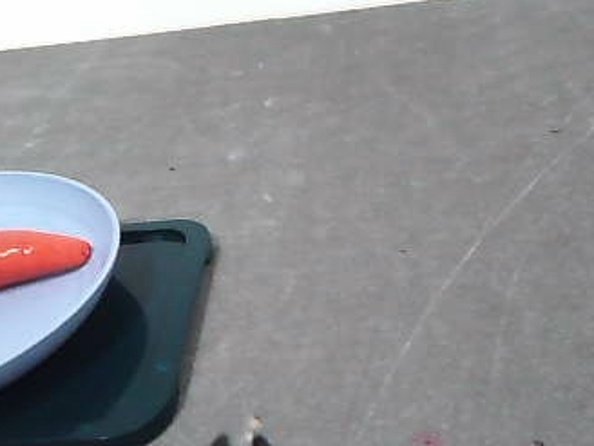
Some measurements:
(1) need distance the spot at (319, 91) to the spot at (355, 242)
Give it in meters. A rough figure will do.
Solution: about 0.20 m
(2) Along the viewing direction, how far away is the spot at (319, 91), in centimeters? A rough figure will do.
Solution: about 57 cm
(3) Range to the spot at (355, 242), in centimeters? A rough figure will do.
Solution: about 40 cm
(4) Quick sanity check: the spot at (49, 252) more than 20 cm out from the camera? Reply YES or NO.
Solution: YES
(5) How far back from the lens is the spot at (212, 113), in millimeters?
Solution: about 556 mm
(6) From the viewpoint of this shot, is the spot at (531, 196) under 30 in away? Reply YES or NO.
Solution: YES
